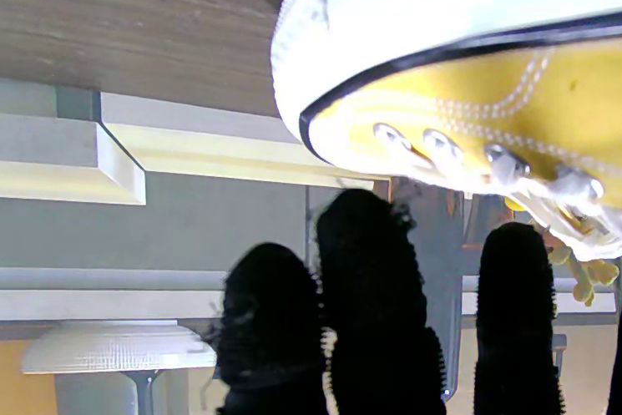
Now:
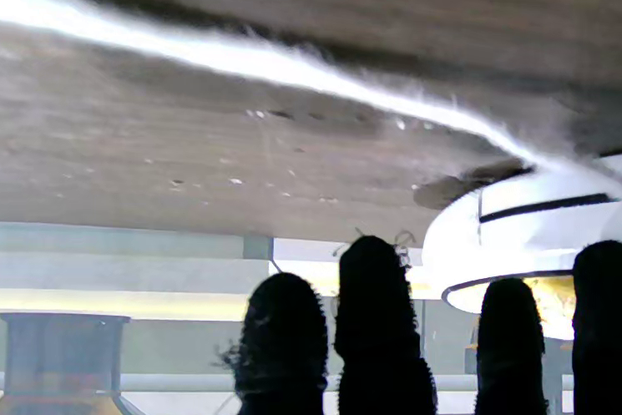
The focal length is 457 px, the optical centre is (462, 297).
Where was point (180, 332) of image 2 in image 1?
out of view
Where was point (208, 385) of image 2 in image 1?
[25, 281]
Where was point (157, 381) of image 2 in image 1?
out of view
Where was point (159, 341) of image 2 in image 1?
out of view
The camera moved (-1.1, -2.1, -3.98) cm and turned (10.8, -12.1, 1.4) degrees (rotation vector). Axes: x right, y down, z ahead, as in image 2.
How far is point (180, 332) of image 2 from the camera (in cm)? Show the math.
In image 1: out of view, so can't triangulate
Depth by eye ≈ 47.1 cm
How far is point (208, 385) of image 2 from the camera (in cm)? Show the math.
In image 1: (25, 281)
Lens distortion: too large to triangulate
Depth by eye ≈ 48.5 cm
